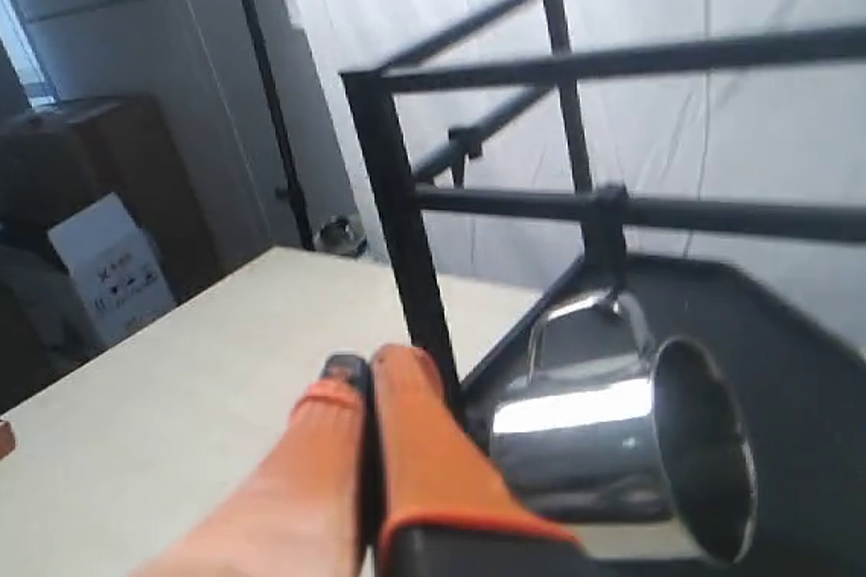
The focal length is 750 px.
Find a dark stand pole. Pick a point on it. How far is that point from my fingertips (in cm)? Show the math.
Where the fingertips would meet: at (373, 405), depth: about 12.0 cm
Dark stand pole: at (373, 108), depth: about 35.6 cm
Forward = object depth - fingertip depth = 35.6 - 12.0 = 23.6 cm
Right of the fingertips: about -0.1 cm
Down from the fingertips: about -7.8 cm
Straight-line distance = sqrt(forward^2 + right^2 + down^2) = sqrt(23.6^2 + (-0.1)^2 + (-7.8)^2) = 24.9 cm
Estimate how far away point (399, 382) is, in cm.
10.1
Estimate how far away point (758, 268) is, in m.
0.78
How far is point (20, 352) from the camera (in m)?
1.92
